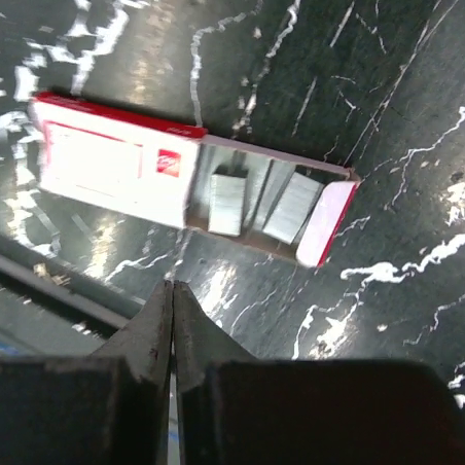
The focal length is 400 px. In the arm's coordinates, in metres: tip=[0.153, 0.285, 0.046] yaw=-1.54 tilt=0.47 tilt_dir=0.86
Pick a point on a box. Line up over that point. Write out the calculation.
Box: at (162, 172)
Spot straight below the gripper: (203, 241)
Error right in the image ≈ -0.014 m
Error up in the image ≈ 0.036 m
Image right, in the arm's axes = (cos(yaw), sin(yaw)) = (cos(-1.54), sin(-1.54)) = (0.031, -1.000)
Image up, in the arm's axes = (-sin(yaw), cos(yaw)) = (1.000, 0.031)
Move = error right × image right + error up × image up = -0.014 × (0.031, -1.000) + 0.036 × (1.000, 0.031) = (0.036, 0.015) m
Target = tip + move = (0.153, 0.285) + (0.036, 0.015) = (0.189, 0.300) m
Length of the move = √(0.036² + 0.015²) = 0.039 m
Lined up to begin with (within 0.02 m)? 0.039 ≥ 0.02, so no
